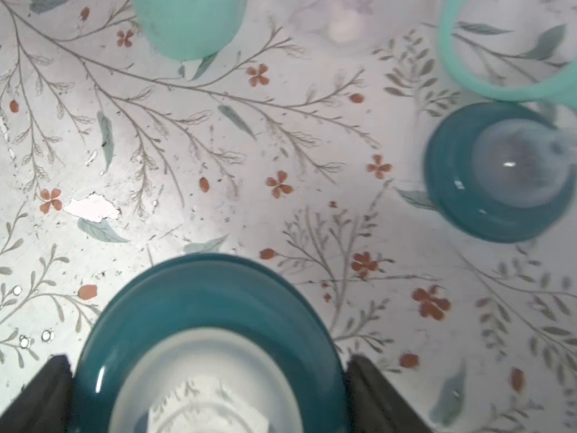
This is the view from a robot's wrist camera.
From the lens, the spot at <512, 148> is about 20 cm away.
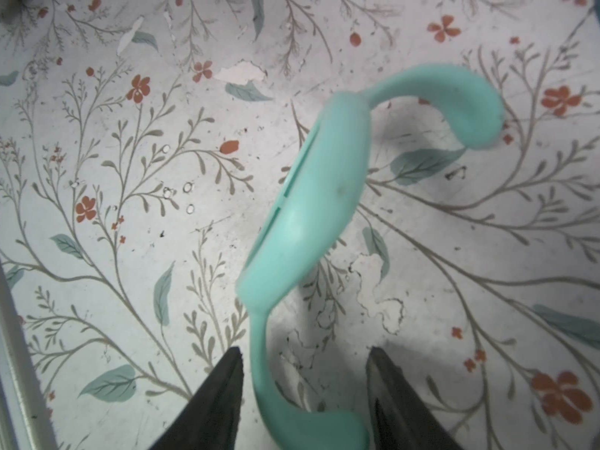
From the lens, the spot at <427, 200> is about 11 cm away.
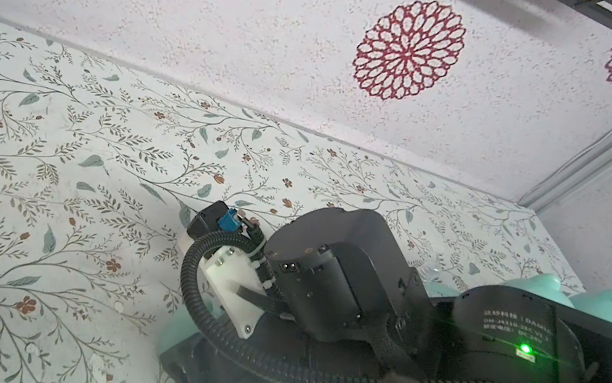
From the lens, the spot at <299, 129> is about 72 cm away.
